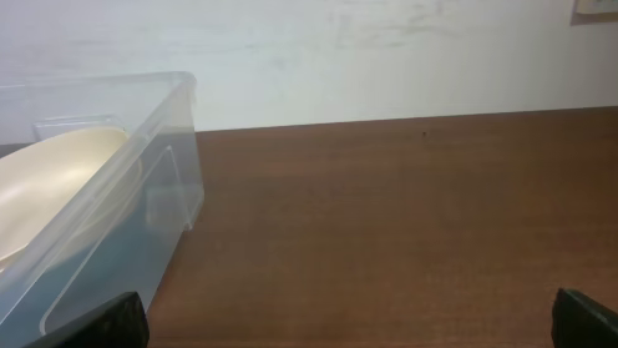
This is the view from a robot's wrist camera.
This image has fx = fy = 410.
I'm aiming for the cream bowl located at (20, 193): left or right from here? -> Left.
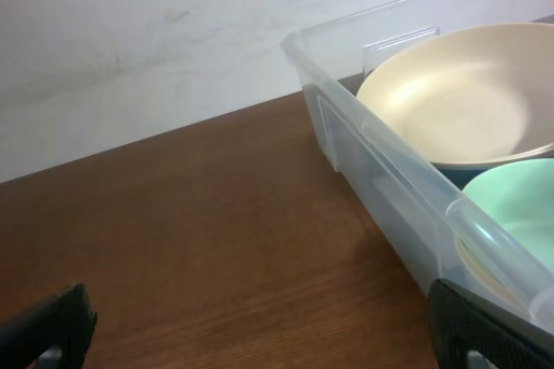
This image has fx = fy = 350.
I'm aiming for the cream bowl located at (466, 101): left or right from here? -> Right.
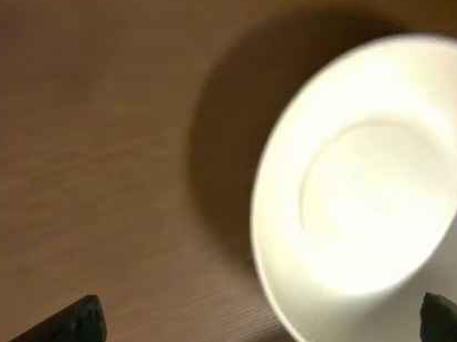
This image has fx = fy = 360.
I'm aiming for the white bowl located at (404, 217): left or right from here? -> Right.
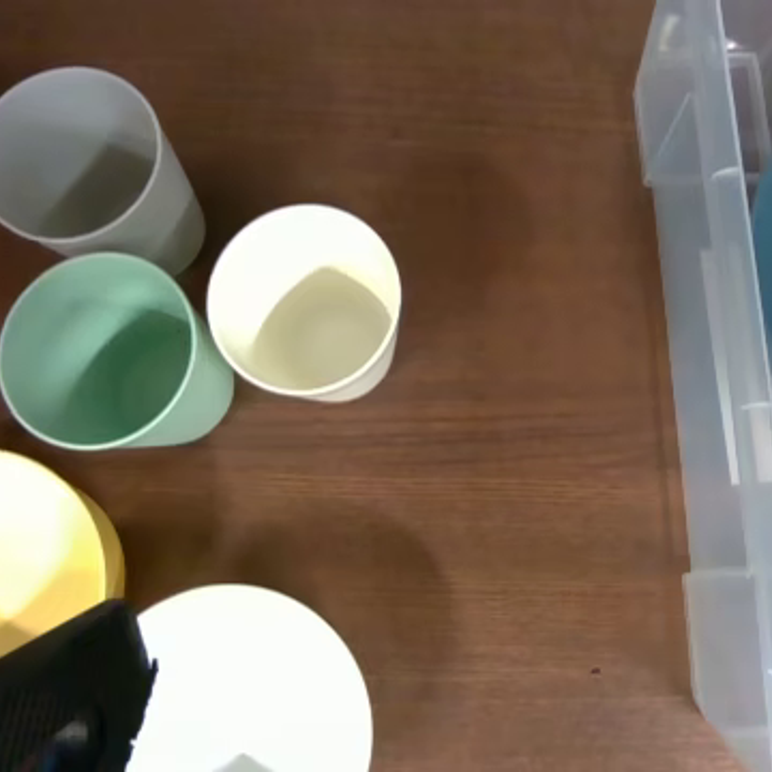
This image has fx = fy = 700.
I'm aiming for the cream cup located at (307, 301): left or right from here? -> Left.
